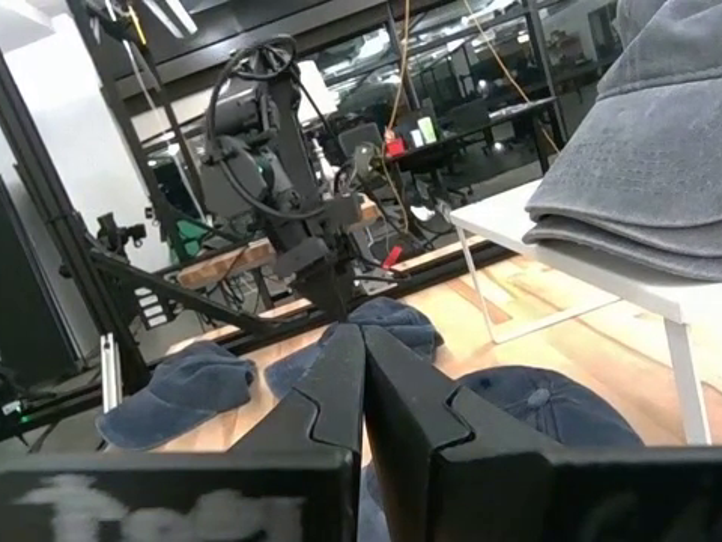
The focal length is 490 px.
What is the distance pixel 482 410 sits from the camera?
70 mm

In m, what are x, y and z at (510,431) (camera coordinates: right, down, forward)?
(0.019, 0.021, 0.065)

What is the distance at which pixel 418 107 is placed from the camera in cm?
371.9

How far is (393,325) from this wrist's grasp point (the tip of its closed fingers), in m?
0.515

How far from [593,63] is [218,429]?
423.0 cm

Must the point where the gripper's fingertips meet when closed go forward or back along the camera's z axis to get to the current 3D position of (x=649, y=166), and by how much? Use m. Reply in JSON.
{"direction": "forward", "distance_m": 0.129}

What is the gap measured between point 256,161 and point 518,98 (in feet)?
12.443

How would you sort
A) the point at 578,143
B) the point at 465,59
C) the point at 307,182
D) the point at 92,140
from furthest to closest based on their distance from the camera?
the point at 465,59 > the point at 92,140 > the point at 307,182 > the point at 578,143

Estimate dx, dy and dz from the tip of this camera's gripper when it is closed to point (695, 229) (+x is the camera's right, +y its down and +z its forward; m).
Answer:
(0.144, -0.037, 0.116)

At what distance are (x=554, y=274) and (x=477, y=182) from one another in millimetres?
3314

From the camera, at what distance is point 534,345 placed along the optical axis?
54.5 centimetres

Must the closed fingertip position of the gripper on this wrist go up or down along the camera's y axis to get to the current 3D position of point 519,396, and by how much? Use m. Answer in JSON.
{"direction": "down", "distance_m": 0.075}

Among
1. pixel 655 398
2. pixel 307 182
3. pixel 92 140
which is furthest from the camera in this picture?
pixel 92 140

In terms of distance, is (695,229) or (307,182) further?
(307,182)

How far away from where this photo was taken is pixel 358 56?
11.757ft

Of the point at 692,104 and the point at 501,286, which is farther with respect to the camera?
the point at 501,286

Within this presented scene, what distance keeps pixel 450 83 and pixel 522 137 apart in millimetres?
714

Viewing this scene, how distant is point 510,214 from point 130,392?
645 mm

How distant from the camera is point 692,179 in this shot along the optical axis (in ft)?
0.745

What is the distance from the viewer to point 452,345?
0.600m

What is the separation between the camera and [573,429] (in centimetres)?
32.3

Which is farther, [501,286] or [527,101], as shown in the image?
[527,101]

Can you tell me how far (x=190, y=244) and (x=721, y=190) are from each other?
2.210 m

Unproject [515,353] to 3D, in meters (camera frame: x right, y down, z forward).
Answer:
(0.164, 0.088, 0.543)

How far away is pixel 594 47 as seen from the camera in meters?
3.869

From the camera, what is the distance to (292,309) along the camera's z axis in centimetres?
88.6

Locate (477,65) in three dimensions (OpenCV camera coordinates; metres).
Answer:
(0.861, -1.531, 3.739)
